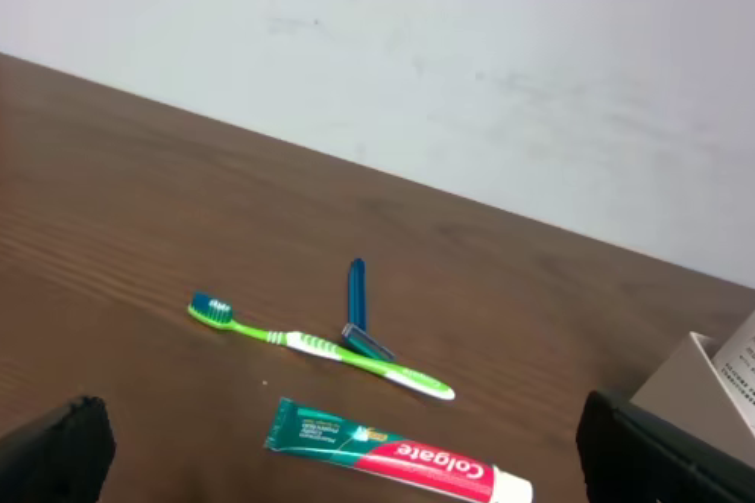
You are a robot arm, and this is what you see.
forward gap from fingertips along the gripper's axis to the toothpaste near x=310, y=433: 12.5 centimeters
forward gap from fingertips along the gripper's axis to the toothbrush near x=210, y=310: 20.5 centimeters
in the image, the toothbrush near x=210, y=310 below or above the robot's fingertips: above
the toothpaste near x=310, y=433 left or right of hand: left
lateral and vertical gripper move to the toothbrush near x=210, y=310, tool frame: left 8.1 centimeters, down 11.2 centimeters
